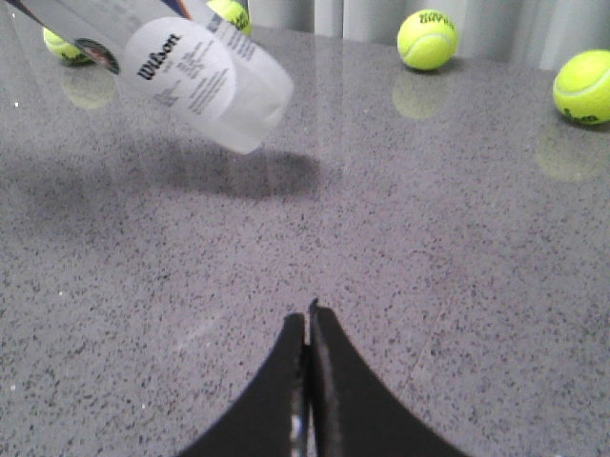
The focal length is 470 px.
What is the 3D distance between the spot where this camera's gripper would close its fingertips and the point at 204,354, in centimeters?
15.7

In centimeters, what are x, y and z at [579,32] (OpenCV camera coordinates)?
(30.9, -20.6, 52.8)

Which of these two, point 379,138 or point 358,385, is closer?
point 358,385

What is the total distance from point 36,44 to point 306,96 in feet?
1.407

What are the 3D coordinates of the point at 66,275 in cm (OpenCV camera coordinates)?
(-15.3, 3.8, 30.8)

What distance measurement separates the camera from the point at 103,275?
307mm

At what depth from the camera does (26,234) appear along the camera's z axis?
343mm

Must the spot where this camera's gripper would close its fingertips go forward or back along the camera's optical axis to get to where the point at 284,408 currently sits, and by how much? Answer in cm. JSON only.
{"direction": "back", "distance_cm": 4.4}

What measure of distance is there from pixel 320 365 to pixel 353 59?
56.8 cm

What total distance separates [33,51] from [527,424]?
2.348 feet

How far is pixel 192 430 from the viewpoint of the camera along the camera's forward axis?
22.4 cm

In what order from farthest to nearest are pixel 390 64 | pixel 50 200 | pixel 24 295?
1. pixel 390 64
2. pixel 50 200
3. pixel 24 295

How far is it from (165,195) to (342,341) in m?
0.308

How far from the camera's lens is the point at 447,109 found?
0.483 m

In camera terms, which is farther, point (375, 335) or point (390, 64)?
point (390, 64)

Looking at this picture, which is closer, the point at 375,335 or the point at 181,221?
the point at 375,335

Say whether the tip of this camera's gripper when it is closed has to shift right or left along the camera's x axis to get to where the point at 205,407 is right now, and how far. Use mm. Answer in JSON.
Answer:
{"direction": "left", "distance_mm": 51}

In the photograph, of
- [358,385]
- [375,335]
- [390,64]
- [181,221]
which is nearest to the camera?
[358,385]

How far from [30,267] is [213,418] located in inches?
6.90

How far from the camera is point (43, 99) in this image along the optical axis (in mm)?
528

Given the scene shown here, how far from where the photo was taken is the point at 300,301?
0.934ft

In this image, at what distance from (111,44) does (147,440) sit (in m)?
0.218

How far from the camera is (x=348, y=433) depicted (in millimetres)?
65

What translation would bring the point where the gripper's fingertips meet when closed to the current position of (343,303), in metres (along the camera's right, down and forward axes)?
(0.022, 0.020, 0.166)

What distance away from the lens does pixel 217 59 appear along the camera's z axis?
294mm

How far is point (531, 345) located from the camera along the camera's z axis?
0.842 ft

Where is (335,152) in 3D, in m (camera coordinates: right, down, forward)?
(0.030, -0.058, 0.422)
